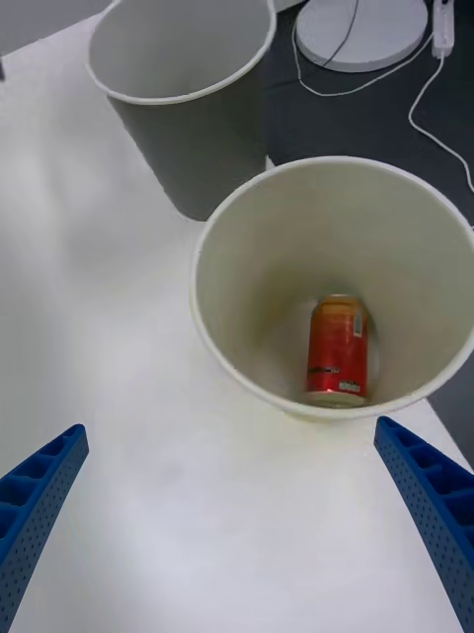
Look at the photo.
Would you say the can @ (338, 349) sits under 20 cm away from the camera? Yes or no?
no
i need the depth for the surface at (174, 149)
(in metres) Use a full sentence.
Measured from the camera, the surface at (174, 149) is 0.455 m away.
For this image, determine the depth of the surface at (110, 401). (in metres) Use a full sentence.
The distance from the camera to the surface at (110, 401) is 0.513 m.
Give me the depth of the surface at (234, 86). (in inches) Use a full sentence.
The estimated depth of the surface at (234, 86) from the camera is 15.3 in.
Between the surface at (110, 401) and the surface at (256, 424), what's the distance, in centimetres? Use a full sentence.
A straight line from the surface at (110, 401) to the surface at (256, 424) would be 19.6 cm long.
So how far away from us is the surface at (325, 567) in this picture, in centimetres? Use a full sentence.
In camera coordinates, the surface at (325, 567) has a depth of 40.9 cm.
